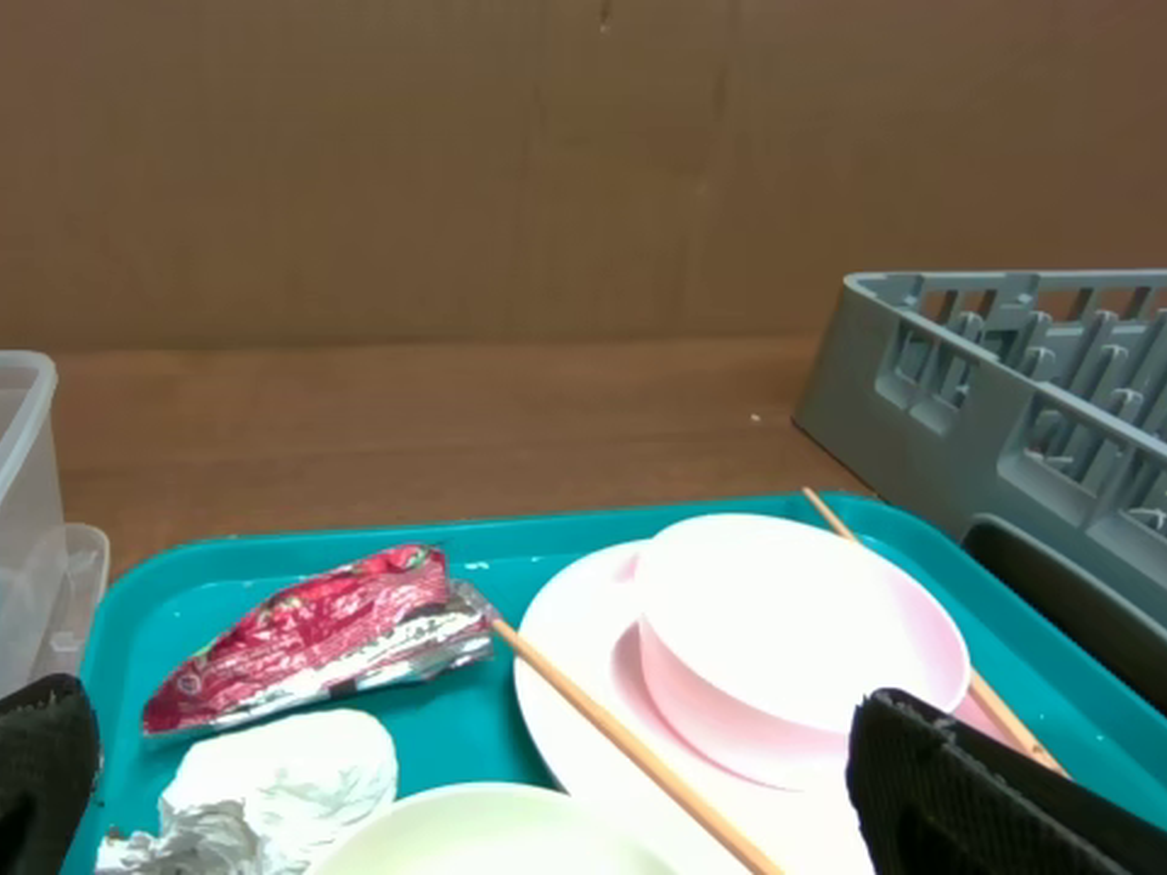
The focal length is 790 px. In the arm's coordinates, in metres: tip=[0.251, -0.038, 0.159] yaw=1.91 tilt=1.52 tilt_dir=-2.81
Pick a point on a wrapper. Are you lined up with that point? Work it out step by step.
Wrapper: pixel (324, 638)
Where the gripper would land if lowered straight down: below the image
Error right in the image ≈ -0.045 m
Error up in the image ≈ 0.152 m
Image right, in the arm's axes = (cos(yaw), sin(yaw)) = (cos(1.91), sin(1.91)) = (-0.333, 0.943)
Image up, in the arm's axes = (-sin(yaw), cos(yaw)) = (-0.943, -0.333)
Move = error right × image right + error up × image up = -0.045 × (-0.333, 0.943) + 0.152 × (-0.943, -0.333) = (-0.128, -0.093) m
New position = tip + move = (0.251, -0.038) + (-0.128, -0.093) = (0.123, -0.131) m
Distance to move = √((-0.128)² + (-0.093)²) = 0.158 m
Lined up (within 0.02 m)? 0.158 ≥ 0.02, so no
